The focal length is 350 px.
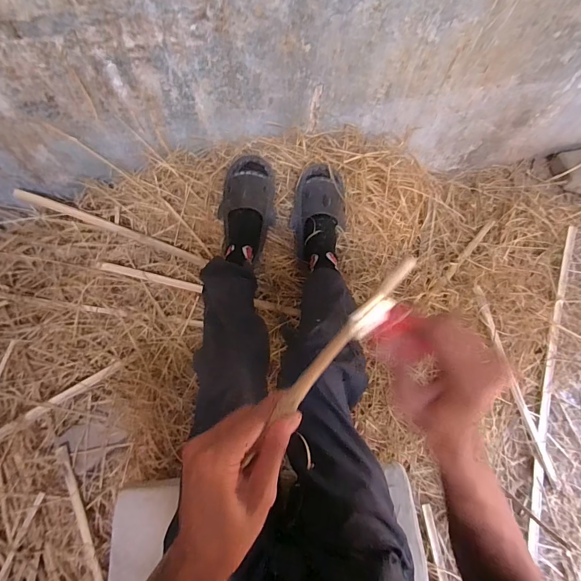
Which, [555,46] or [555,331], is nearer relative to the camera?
[555,46]

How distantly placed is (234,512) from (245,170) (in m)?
0.774

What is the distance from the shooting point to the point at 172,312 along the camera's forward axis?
35.04 inches

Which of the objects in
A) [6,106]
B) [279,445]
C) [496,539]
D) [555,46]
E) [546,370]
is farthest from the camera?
[546,370]

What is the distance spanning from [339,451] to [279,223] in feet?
2.004

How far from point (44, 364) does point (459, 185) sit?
1285mm

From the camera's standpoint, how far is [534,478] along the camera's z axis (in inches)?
33.03

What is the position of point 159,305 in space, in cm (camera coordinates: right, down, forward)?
(-33.2, 3.9, 89.0)

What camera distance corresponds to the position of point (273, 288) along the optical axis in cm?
91.2

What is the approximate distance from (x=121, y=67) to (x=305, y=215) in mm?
489

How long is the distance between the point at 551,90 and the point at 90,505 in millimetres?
1493

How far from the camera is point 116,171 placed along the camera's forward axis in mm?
872

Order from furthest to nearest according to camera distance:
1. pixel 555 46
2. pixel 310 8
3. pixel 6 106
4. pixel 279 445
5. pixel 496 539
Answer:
1. pixel 555 46
2. pixel 6 106
3. pixel 310 8
4. pixel 496 539
5. pixel 279 445

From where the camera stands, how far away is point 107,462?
0.816 m

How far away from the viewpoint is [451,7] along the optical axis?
66.9cm

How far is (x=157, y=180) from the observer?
891 mm

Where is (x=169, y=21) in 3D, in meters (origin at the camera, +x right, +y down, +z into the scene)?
(-0.213, -0.474, 0.619)

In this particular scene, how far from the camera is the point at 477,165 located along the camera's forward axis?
3.713 feet

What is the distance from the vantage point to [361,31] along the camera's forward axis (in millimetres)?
688

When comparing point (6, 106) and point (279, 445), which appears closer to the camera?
point (279, 445)

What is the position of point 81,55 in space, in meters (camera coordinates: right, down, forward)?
(-0.383, -0.432, 0.645)

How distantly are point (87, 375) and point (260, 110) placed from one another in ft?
2.526
